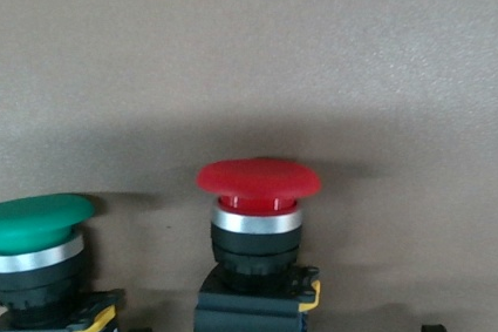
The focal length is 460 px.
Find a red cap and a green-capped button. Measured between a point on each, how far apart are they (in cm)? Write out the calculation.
Red cap: pixel (251, 185), depth ≈ 14.1 cm
Green-capped button: pixel (27, 225), depth ≈ 14.3 cm
Offset in the image plane ≈ 7.3 cm
Depth offset = 14.3 - 14.1 = 0.2 cm
Total distance = √(offset in the image plane² + depth offset²) = √(7.3² + 0.2²) = 7.3 cm
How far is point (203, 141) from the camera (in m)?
0.163
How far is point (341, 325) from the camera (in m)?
0.170
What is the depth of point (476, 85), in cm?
15.6
